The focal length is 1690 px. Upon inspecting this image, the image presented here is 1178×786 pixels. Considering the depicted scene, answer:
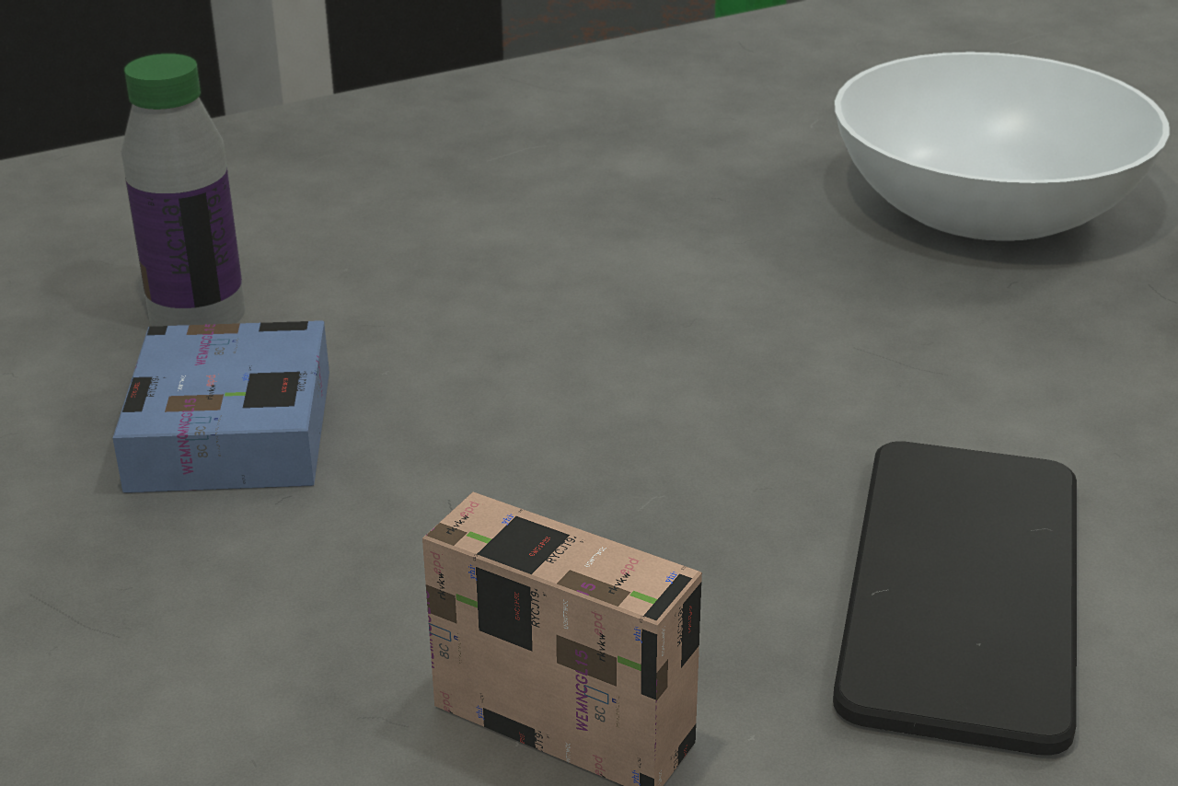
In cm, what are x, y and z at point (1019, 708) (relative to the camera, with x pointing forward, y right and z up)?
(54.5, 13.9, -10.2)

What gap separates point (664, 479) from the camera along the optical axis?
2.192 ft

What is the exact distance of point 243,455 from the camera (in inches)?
25.78

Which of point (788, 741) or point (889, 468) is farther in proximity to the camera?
point (889, 468)

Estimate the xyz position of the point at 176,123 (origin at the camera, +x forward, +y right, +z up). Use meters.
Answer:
(0.716, -0.175, 0.114)

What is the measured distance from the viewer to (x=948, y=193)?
0.788m

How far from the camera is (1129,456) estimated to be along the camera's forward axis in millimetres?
679

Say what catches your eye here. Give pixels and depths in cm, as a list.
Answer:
- box [224, 408]: 66.3 cm
- bottle [179, 197]: 72.6 cm

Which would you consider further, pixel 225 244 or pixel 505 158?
pixel 505 158

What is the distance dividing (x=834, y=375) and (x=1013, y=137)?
246 mm

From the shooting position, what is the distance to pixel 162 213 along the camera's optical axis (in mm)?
730

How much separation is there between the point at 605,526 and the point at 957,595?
5.27 inches

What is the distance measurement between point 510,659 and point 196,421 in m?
0.195

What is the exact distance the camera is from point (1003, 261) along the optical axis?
82.0 centimetres

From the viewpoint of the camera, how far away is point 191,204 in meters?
0.730

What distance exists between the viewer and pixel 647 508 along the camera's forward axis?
0.652 metres

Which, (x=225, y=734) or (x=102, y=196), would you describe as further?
(x=102, y=196)

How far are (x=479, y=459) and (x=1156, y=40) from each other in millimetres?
613
